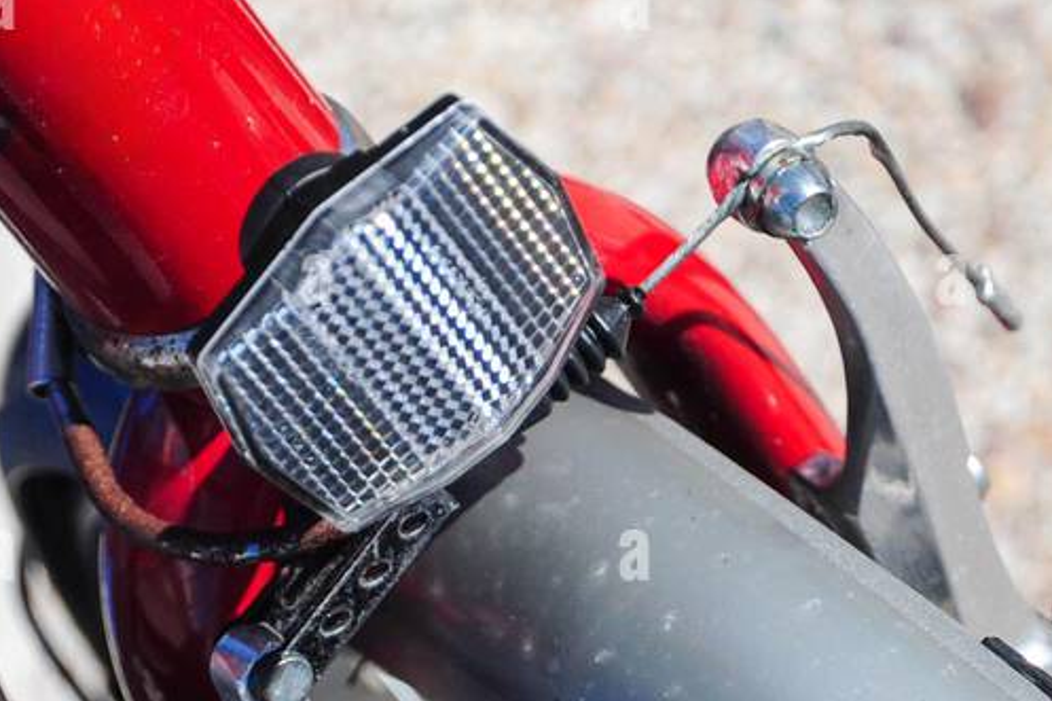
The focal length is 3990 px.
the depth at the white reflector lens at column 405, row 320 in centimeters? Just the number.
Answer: 46.0
